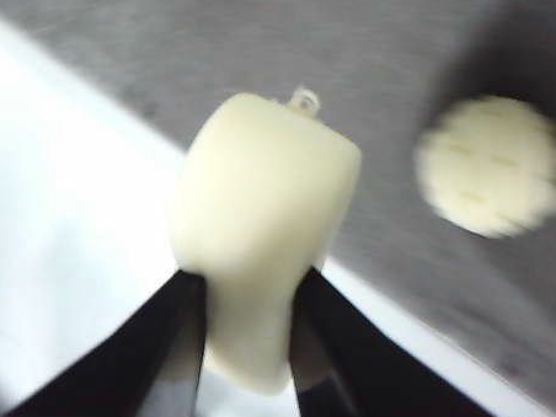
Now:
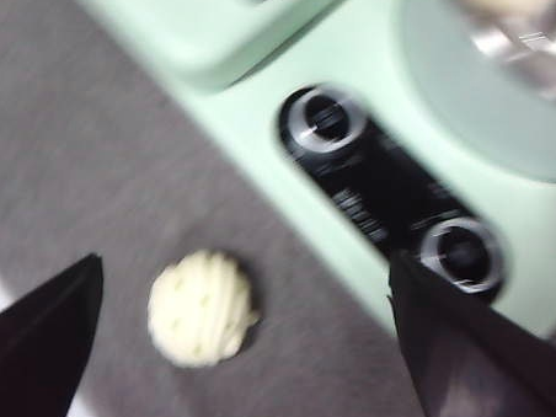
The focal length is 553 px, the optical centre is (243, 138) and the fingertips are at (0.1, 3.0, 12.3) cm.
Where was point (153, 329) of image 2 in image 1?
[436, 201]
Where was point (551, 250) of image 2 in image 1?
out of view
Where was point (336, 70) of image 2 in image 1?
out of view
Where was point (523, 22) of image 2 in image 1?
out of view
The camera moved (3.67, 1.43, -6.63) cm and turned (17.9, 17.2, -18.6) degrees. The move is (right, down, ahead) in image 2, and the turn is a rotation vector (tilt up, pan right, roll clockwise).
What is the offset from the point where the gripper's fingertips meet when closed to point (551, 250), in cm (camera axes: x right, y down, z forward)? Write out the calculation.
In image 1: out of view, so can't triangulate
Depth ≈ 25.8 cm
Right of the camera = (x − centre x) × depth / focal length = (551 − 243) × 25.8 / 553 = 14.4 cm
Down from the camera = (y − centre y) × depth / focal length = (250 − 138) × 25.8 / 553 = 5.2 cm
From the fingertips = (right, down, depth) − fingertips = (14.4, 5.2, 25.8) − (0.1, 3.0, 12.3) = (14.3, 2.2, 13.5) cm
Between the fingers? no
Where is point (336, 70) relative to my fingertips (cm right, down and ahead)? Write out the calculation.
In image 1: out of view, so can't triangulate
Depth ≈ 29.1 cm
Right of the camera = (x − centre x) × depth / focal length = (336 − 243) × 29.1 / 553 = 4.9 cm
Down from the camera = (y − centre y) × depth / focal length = (70 − 138) × 29.1 / 553 = -3.6 cm
From the fingertips = (right, down, depth) − fingertips = (4.9, -3.6, 29.1) − (0.1, 3.0, 12.3) = (4.8, -6.6, 16.8) cm
Between the fingers? no
